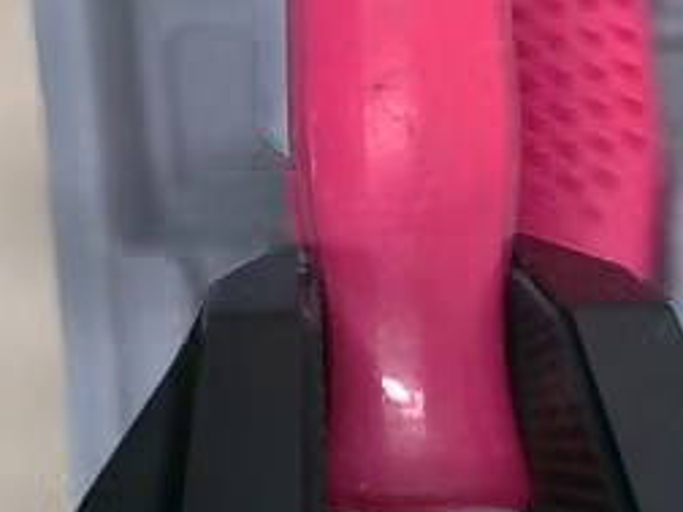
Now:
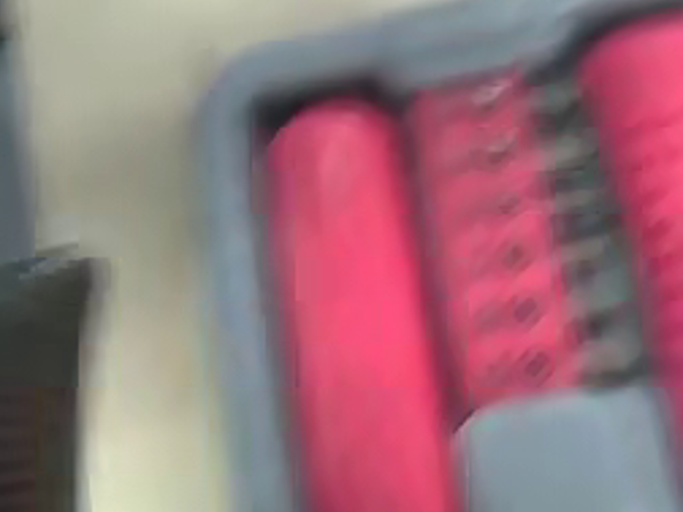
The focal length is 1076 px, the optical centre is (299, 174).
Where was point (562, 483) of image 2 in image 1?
hidden
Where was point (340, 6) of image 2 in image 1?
out of view
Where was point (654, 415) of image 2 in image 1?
out of view
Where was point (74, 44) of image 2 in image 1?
out of view
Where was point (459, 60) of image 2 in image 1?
out of view
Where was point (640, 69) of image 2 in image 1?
out of view
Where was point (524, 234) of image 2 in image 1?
out of view
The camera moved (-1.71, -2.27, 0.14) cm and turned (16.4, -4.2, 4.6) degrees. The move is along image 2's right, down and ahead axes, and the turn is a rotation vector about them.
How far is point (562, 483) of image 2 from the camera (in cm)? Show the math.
Match in image 1: hidden, so can't triangulate
Depth ≈ 14.4 cm
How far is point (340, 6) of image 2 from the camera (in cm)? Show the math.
Match in image 1: out of view, so can't triangulate
Depth ≈ 18.5 cm
